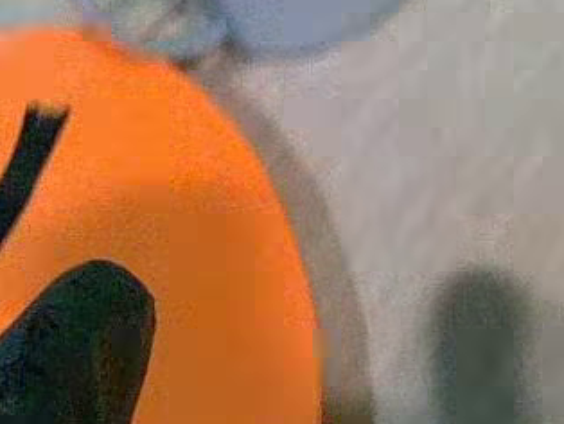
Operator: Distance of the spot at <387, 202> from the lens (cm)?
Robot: About 19.1 centimetres from the camera.
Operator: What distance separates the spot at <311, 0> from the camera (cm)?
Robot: That's 22.5 centimetres.
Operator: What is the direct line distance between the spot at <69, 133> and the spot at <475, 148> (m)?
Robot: Close to 0.126 metres.
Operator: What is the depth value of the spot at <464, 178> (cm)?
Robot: Its depth is about 18.7 centimetres.
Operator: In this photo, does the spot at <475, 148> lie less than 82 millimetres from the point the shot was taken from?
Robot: no
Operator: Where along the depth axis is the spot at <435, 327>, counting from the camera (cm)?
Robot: Approximately 16.6 centimetres.
